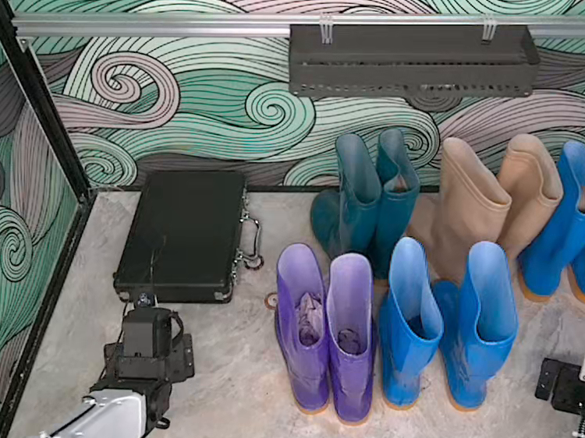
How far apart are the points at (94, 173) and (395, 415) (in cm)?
82.8
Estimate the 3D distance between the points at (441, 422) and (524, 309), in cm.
28.2
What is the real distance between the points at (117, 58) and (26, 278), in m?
0.444
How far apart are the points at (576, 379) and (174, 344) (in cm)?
59.3
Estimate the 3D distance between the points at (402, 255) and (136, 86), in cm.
63.2
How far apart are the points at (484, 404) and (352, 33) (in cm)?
65.3
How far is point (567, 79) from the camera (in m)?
1.083
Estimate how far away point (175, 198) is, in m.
1.153
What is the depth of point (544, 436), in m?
0.890
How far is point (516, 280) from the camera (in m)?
1.071
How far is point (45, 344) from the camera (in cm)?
100.1
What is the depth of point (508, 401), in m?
0.925
